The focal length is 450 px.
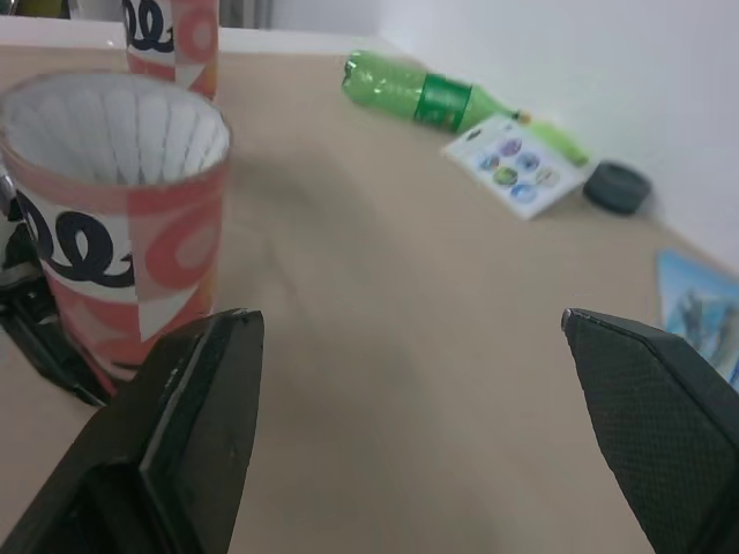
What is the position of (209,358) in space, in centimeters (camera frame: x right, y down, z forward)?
(-2.5, 1.2, 6.9)

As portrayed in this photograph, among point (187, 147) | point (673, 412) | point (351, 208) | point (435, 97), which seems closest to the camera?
point (673, 412)

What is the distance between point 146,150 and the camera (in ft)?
0.56

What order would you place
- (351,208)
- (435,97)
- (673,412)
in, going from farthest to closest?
(435,97)
(351,208)
(673,412)

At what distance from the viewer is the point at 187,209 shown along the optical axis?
0.473ft

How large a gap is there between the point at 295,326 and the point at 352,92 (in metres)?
0.38

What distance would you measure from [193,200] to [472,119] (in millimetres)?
470

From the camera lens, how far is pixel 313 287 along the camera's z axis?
30.5 centimetres

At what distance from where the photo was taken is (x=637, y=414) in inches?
2.95

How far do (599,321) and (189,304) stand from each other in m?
0.14

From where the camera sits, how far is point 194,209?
0.15m

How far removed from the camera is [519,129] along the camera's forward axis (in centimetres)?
51.0

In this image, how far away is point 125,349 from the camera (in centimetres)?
17.7

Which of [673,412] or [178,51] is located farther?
[178,51]

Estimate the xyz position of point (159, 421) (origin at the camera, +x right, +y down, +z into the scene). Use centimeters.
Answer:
(-2.7, 1.8, 5.7)

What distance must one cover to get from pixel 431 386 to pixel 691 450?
0.670ft

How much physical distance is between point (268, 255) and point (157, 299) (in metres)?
0.16

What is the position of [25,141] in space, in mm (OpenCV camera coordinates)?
(-107, -43, 138)

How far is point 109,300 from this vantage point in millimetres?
157

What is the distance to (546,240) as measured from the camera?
1.377 feet

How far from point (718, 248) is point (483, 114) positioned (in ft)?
0.96

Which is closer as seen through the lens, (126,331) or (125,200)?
(125,200)

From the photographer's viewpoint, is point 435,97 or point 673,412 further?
point 435,97
